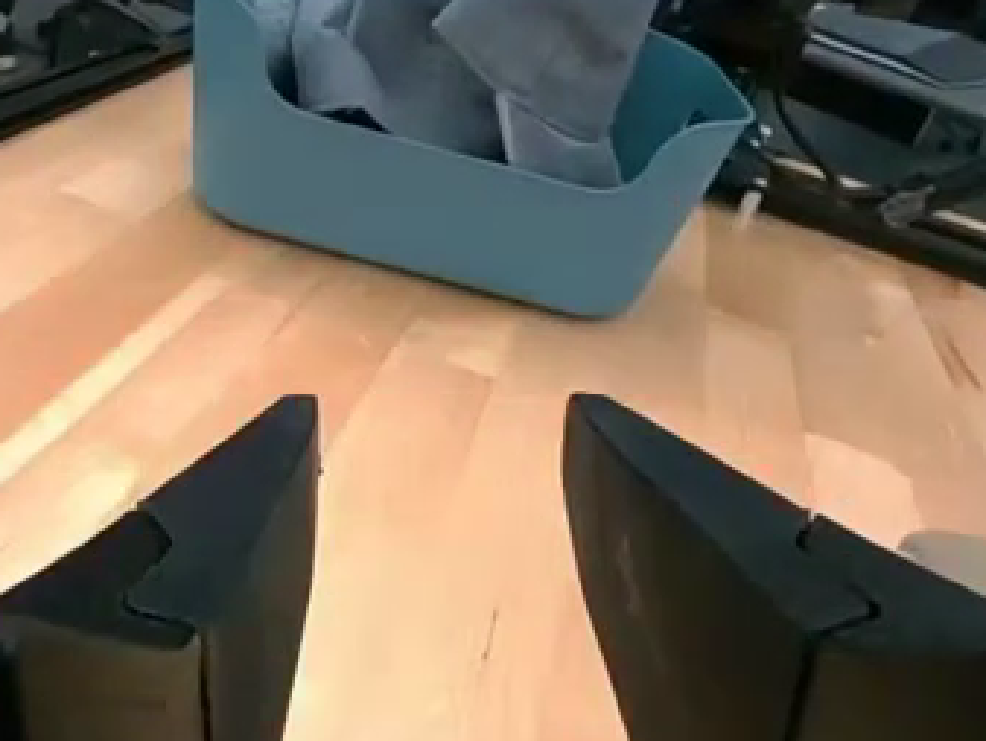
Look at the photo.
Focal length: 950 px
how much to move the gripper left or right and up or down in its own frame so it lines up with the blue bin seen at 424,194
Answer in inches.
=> 0.7 to the right and 2.4 down
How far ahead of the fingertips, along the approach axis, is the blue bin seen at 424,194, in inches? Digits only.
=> 13.2
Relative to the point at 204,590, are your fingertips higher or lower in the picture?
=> higher
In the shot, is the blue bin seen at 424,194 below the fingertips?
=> no
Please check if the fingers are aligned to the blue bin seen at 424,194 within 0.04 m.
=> no
